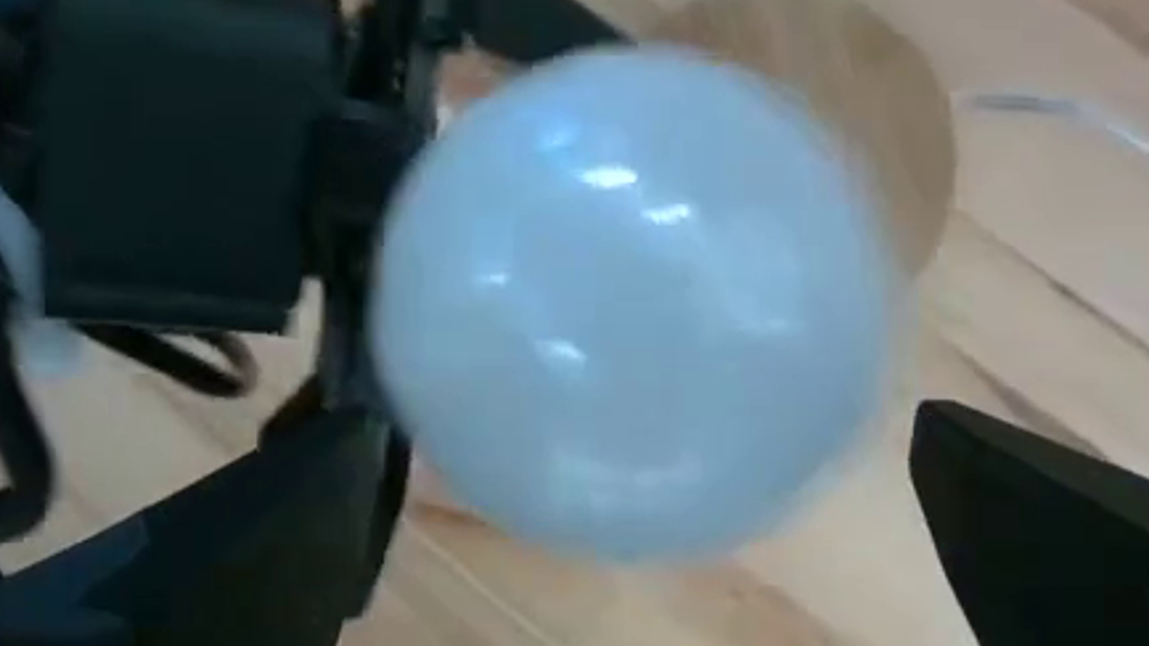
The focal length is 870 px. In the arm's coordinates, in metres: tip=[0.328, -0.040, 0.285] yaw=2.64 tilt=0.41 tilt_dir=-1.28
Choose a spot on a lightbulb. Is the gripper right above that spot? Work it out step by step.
Lightbulb: pixel (636, 300)
Spot straight below the gripper: (675, 445)
Offset right in the picture ≈ -0.002 m
Offset up in the picture ≈ 0.020 m
Picture right, in the arm's axes = (cos(yaw), sin(yaw)) = (cos(2.64), sin(2.64)) = (-0.877, 0.481)
Picture up, in the arm's axes = (-sin(yaw), cos(yaw)) = (-0.481, -0.877)
Move = offset right * picture right + offset up * picture up = -0.002 * (-0.877, 0.481) + 0.020 * (-0.481, -0.877) = (-0.008, -0.019) m
Target = tip + move = (0.328, -0.040) + (-0.008, -0.019) = (0.320, -0.059) m
Distance to move = sqrt((-0.008)^2 + (-0.019)^2) = 0.021 m
Lined up (within 0.02 m)? 0.021 >= 0.02, so no
